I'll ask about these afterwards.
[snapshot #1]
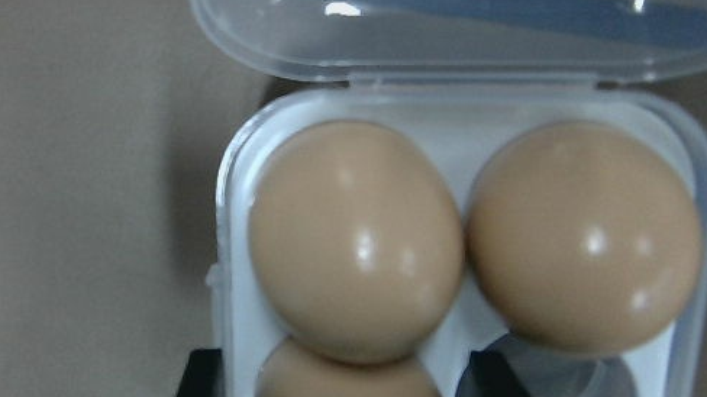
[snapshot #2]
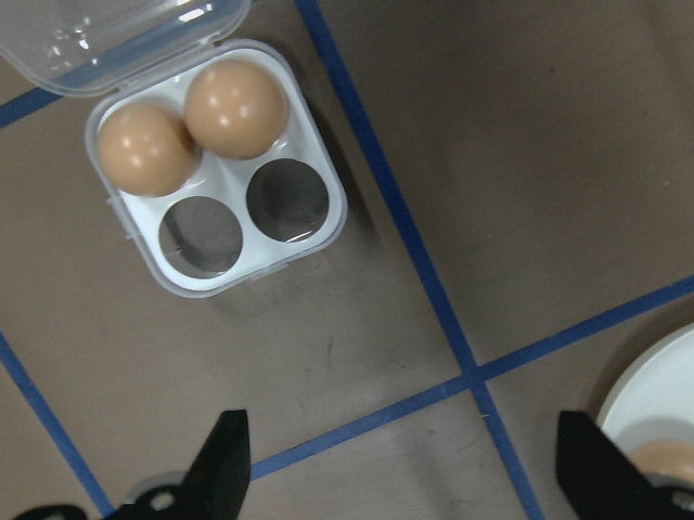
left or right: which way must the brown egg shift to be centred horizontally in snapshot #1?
left
